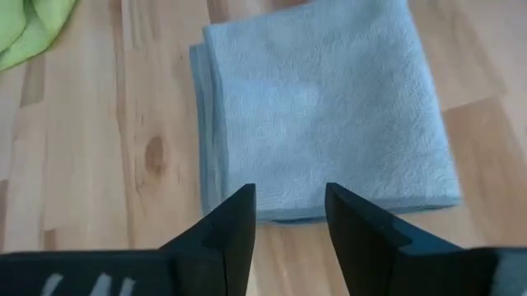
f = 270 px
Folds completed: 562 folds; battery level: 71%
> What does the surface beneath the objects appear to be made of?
The surface appears to be made of wood.
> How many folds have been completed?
562 folds
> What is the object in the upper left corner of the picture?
A light green cloth
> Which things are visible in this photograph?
A folded light blue towel, part of a green cloth, a wooden surface and the black fingers of a gripper are visible.
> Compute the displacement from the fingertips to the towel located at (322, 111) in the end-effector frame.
From the current fingertip position, the towel located at (322, 111) is reached by moving 2.7 cm to the right, 1.5 cm up and 8.5 cm forward.
